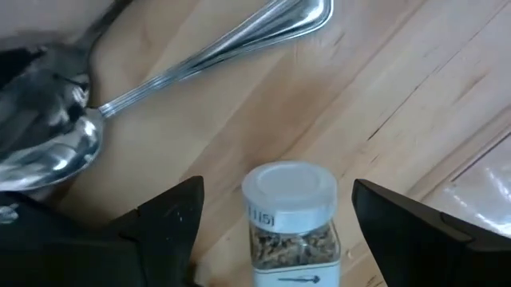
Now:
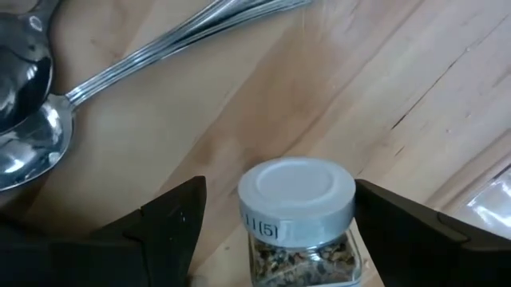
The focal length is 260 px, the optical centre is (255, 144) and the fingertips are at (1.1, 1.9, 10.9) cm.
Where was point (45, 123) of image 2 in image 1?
[81, 131]
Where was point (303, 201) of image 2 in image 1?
[295, 197]
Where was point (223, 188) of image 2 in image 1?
[228, 186]
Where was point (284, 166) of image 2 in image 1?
[280, 168]
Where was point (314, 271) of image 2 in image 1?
[302, 254]
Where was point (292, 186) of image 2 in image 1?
[285, 185]
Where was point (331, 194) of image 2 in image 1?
[318, 192]
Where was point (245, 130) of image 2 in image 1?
[247, 138]
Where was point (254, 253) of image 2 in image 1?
[254, 239]
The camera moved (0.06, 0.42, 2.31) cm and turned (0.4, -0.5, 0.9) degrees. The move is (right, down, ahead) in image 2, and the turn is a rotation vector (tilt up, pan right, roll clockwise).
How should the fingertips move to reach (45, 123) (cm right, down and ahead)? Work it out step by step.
In image 1: (81, 131)
Lens distortion: small
Without the rotation = (81, 131) rotated by (-0.4, 0.5, -0.9) degrees = (84, 136)
Disparity in x = 84 − 45 = 39 px
Pixels from centre = 84 − 255 = -171 px
Depth = (focal length × move right − pixels from centre × move ahead) ÷ disparity = (260 × 0.06 − (-171) × 2.31) ÷ 39 = (15.6 − (-395.01)) ÷ 39 = 410.61 ÷ 39 = 10.5 cm
Right of the camera = (x − centre x) × depth ÷ focal length = (45 − 255) × 10.5 ÷ 260 = -8.5 cm
Down from the camera = (y − centre y) × depth ÷ focal length = (123 − 144) × 10.5 ÷ 260 = -0.8 cm
From the fingertips = (right, down, depth) − fingertips = (-8.5, -0.8, 10.5) − (1.1, 1.9, 10.9) = (-9.6, -2.7, -0.4) cm
Between the fingers? no
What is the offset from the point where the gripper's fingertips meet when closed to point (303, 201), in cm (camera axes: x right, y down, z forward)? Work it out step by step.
In image 1: (295, 197)
Lens distortion: small
Without the rotation = (295, 197) rotated by (-0.4, 0.5, -0.9) degrees = (298, 198)
Disparity in x = 298 − 303 = -5 px, too small to triangulate
Depth ≈ 9.1 cm
Right of the camera = (x − centre x) × depth ÷ focal length = (303 − 255) × 9.1 ÷ 260 = 1.7 cm
Down from the camera = (y − centre y) × depth ÷ focal length = (201 − 144) × 9.1 ÷ 260 = 2.0 cm
From the fingertips = (right, down, depth) − fingertips = (1.7, 2.0, 9.1) − (1.1, 1.9, 10.9) = (0.6, 0.1, -1.8) cm
Between the fingers? yes
